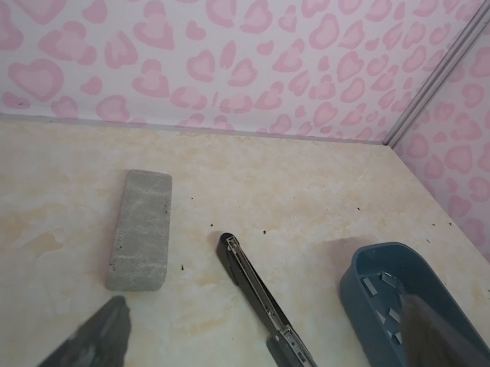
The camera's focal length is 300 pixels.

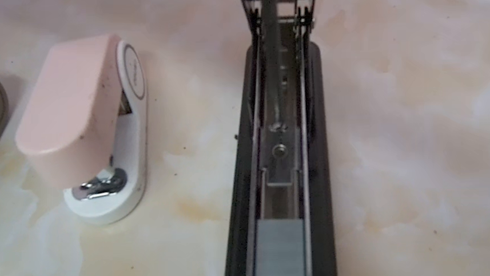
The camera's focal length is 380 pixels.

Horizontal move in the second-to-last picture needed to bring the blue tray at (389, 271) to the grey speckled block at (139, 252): left.
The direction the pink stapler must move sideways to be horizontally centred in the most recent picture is right.
